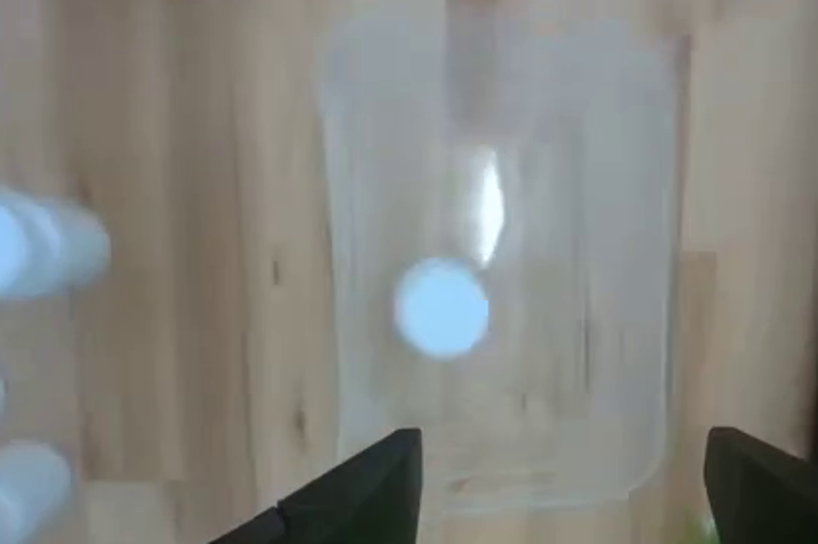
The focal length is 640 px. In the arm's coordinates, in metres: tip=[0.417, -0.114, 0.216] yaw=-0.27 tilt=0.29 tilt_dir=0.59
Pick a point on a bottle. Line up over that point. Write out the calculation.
Bottle: at (2, 242)
Going straight down, the gripper lands at: (458, 337)
Error right in the picture ≈ -0.163 m
Error up in the picture ≈ 0.038 m
Picture right, in the arm's axes = (cos(yaw), sin(yaw)) = (cos(-0.27), sin(-0.27)) = (0.964, -0.267)
Picture up, in the arm's axes = (-sin(yaw), cos(yaw)) = (0.267, 0.964)
Move = error right × picture right + error up × picture up = -0.163 × (0.964, -0.267) + 0.038 × (0.267, 0.964) = (-0.147, 0.080) m
Goal = tip + move = (0.417, -0.114) + (-0.147, 0.080) = (0.270, -0.034) m
Distance to move = √((-0.147)² + 0.080²) = 0.167 m
Already lined up (within 0.02 m)? 0.167 ≥ 0.02, so no
